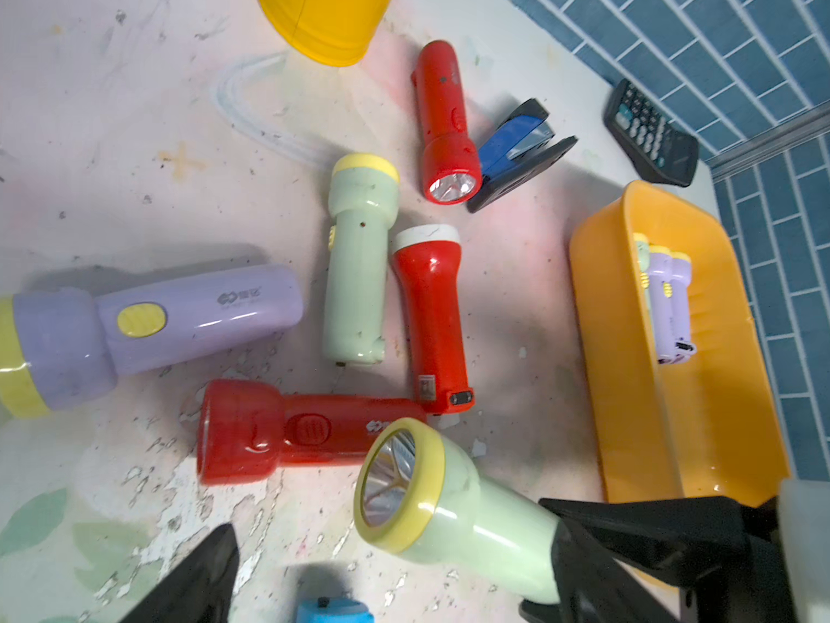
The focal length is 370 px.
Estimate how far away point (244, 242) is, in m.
0.223
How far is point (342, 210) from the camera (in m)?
0.230
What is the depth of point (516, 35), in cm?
43.2
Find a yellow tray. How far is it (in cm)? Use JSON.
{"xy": [689, 436], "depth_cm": 43.6}
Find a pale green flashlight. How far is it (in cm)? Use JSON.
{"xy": [364, 185], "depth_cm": 22.5}
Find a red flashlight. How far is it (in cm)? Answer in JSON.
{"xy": [452, 174], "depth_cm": 27.7}
